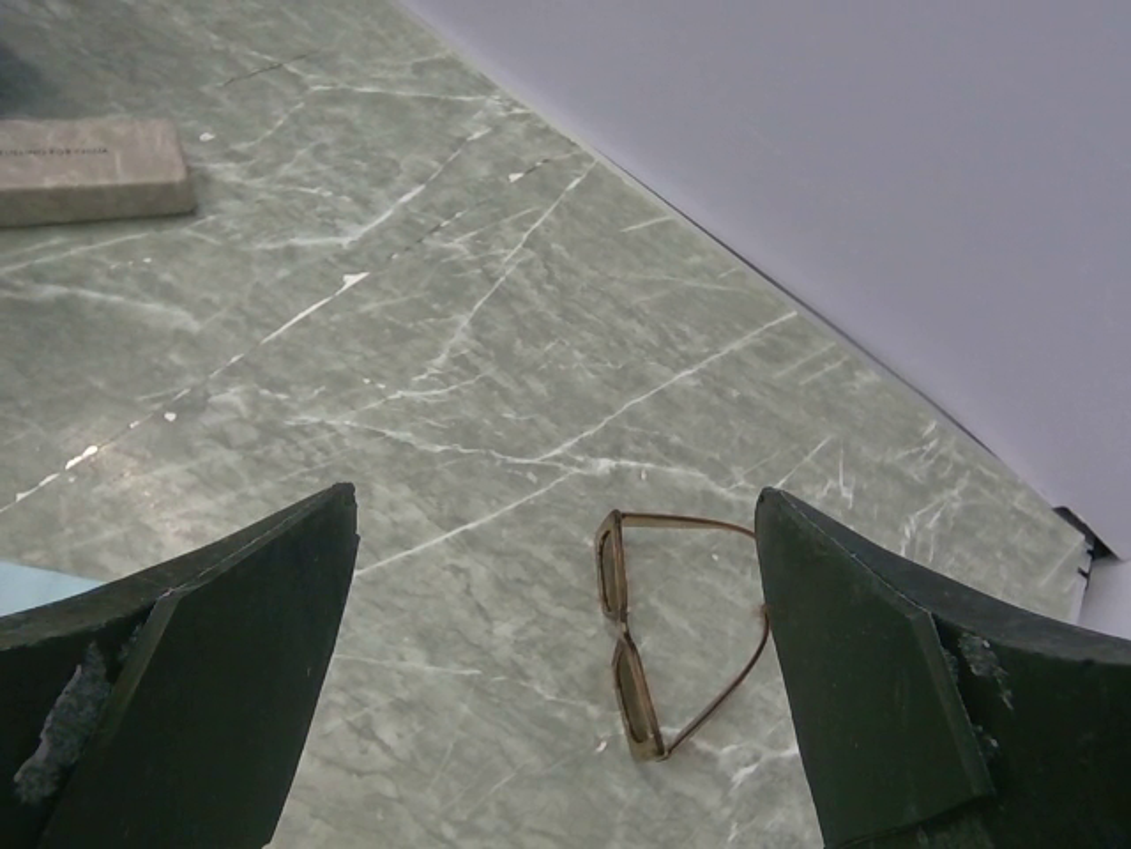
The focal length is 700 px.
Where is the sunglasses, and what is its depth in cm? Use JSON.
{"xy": [638, 699], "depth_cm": 40.4}
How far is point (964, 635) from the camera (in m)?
0.07
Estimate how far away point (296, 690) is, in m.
0.12
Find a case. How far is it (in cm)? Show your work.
Position in the image: (89, 172)
Endpoints: (95, 117), (99, 220)
Apparent size = √((99 - 95)² + (220 - 117)²) = 103 px
Physical size ≈ 7.4 cm
Depth = focal length × physical size / apparent size = 700 × 7.4 / 103 = 50.3 cm
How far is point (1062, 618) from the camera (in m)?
0.56
